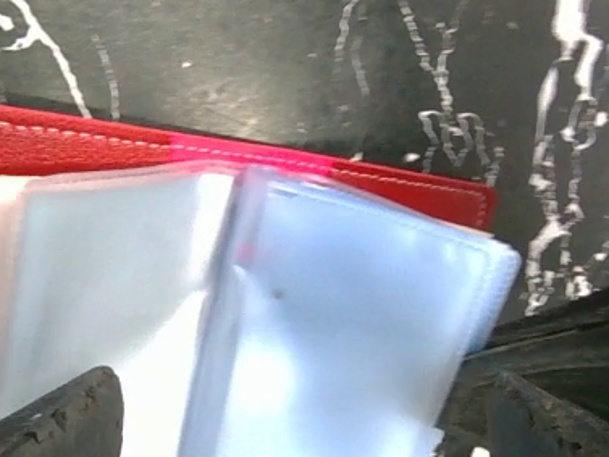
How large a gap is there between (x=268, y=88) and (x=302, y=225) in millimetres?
34

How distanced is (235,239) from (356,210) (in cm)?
2.9

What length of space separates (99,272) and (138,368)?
0.089 feet

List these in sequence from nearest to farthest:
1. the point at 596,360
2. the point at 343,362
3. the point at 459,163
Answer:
1. the point at 596,360
2. the point at 343,362
3. the point at 459,163

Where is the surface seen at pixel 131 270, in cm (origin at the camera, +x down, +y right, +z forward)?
(0.9, -3.8, 15.4)

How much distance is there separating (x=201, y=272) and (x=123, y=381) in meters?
0.03

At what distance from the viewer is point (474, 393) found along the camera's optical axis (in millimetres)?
163

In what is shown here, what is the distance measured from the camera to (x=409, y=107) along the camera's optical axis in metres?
0.19

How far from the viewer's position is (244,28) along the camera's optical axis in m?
0.16

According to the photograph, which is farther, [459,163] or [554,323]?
[459,163]

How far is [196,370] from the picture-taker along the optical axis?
171mm

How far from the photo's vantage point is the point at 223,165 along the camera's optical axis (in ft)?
0.54

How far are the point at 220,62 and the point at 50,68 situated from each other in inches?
1.41

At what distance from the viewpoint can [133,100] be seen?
0.15 metres

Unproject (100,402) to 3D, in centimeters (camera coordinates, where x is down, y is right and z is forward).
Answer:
(3.4, -3.9, 13.2)

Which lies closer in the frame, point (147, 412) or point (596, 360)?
point (596, 360)

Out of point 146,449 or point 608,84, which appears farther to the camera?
point 608,84

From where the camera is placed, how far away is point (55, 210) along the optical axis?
14.2 cm

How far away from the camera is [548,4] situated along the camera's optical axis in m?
0.20

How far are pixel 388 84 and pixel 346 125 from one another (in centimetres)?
1.5

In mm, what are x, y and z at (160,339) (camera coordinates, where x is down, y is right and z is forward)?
(26, -34, 164)

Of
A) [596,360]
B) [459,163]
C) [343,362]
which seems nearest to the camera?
[596,360]

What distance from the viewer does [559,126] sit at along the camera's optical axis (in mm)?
214
